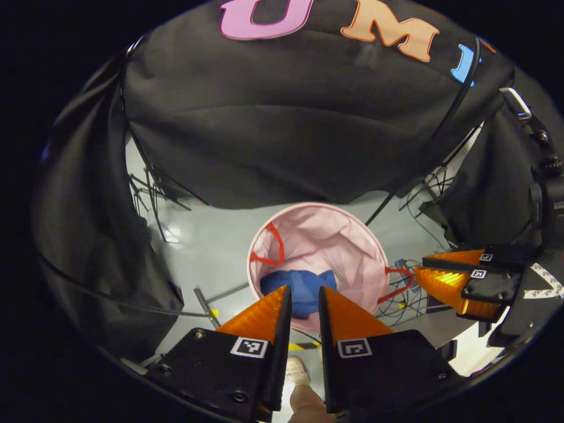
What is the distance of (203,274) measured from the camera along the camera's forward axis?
1015 millimetres

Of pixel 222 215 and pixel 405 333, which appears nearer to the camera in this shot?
pixel 405 333

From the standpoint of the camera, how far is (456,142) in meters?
0.464

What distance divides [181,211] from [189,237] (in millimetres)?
216

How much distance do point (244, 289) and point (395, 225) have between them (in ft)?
3.580

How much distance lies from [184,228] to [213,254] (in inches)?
11.65

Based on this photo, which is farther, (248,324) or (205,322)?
(205,322)

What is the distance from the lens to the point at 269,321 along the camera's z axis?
0.294 feet

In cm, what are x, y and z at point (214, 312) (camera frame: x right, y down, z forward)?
(-43.1, 67.4, 92.3)

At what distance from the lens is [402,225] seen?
1.124 m

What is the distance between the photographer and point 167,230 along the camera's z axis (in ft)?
3.699

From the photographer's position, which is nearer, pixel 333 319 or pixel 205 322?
pixel 333 319

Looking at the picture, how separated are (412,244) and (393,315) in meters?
0.611

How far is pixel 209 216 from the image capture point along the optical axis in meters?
1.144

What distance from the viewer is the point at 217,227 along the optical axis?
1.116m

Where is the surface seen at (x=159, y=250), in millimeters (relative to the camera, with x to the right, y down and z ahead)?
(-859, 292, 1076)

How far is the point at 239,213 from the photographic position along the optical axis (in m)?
1.131
